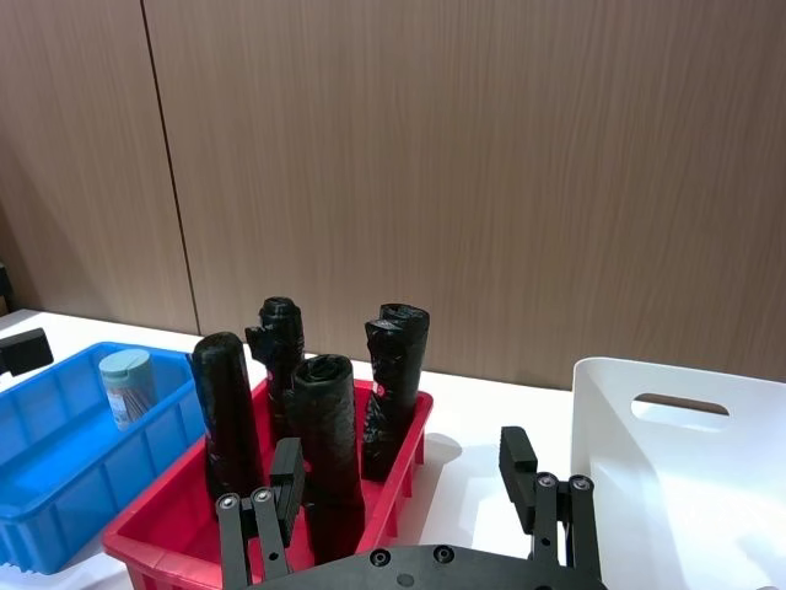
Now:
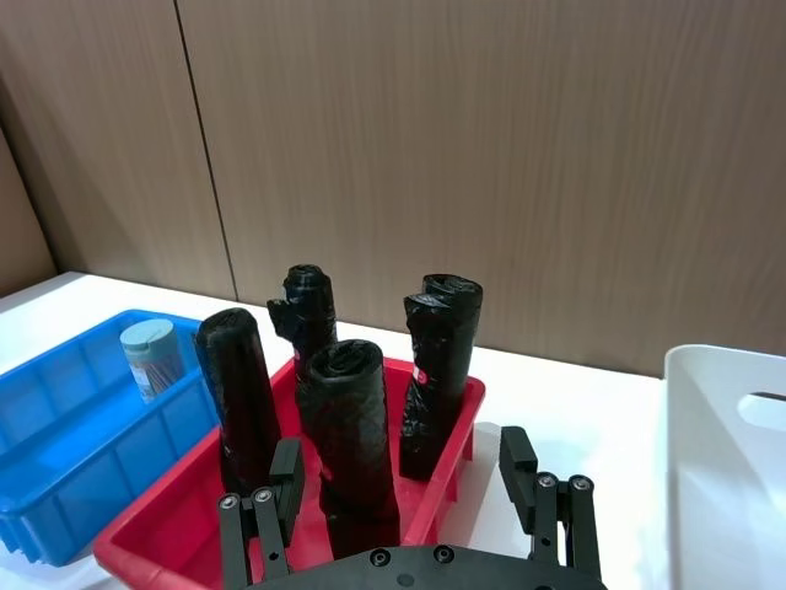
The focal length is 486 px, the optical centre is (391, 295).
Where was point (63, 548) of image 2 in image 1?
[55, 557]
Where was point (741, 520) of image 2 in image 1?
[637, 497]
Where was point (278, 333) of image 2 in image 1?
[253, 357]
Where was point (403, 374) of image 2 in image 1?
[362, 390]
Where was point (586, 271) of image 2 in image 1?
[514, 301]
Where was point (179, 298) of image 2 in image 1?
[142, 332]
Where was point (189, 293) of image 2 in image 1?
[151, 328]
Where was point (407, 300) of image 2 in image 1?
[367, 325]
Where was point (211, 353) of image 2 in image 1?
[205, 369]
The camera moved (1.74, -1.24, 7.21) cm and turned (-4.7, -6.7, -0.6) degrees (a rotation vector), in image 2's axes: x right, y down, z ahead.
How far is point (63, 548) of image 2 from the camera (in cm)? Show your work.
In image 1: (55, 557)
Lens distortion: small
With the camera's turn undone = (55, 557) rotated by (4.7, 6.7, 0.6) degrees = (141, 489)
Disparity in x = 141 − 63 = 78 px
Pixels from centre = 141 − 391 = -250 px
Depth = (focal length × move right − pixels from centre × move ahead) ÷ disparity = (486 × 1.74 − (-250) × 7.21) ÷ 78 = (845.64 − (-1802.5)) ÷ 78 = 2648.14 ÷ 78 = 34.0 cm
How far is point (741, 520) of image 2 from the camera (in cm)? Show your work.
In image 1: (637, 497)
Lens distortion: small
With the camera's turn undone = (637, 497) rotated by (4.7, 6.7, 0.6) degrees = (702, 467)
Disparity in y = 467 − 520 = -53 px
Pixels from centre = 467 − 295 = 172 px
Depth = (focal length × move down − pixels from centre × move ahead) ÷ disparity = (486 × (-1.24) − 172 × 7.21) ÷ (-53) = (-602.64 − 1240.12) ÷ (-53) = -1842.76 ÷ (-53) = 34.8 cm
